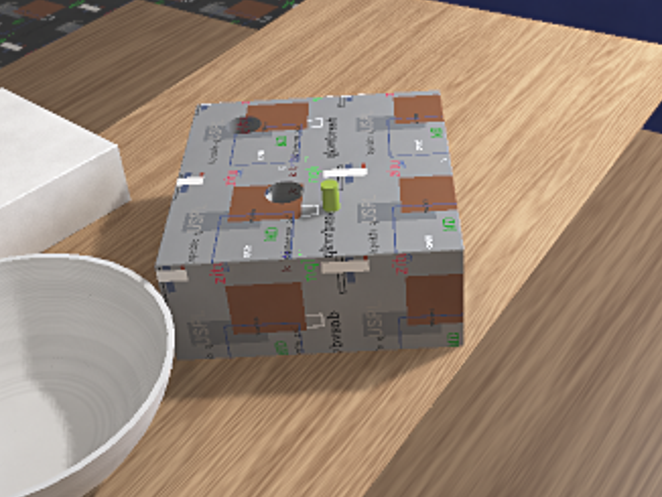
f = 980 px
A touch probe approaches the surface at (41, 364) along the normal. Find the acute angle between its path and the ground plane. 53°
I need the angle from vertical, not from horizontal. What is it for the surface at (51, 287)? 25°
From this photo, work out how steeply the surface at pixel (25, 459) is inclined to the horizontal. 0°
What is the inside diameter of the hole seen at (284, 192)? 2.0 centimeters
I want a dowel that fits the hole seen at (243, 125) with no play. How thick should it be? 2.0 centimeters
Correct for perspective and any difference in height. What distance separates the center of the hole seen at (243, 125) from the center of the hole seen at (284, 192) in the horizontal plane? 7.6 centimeters
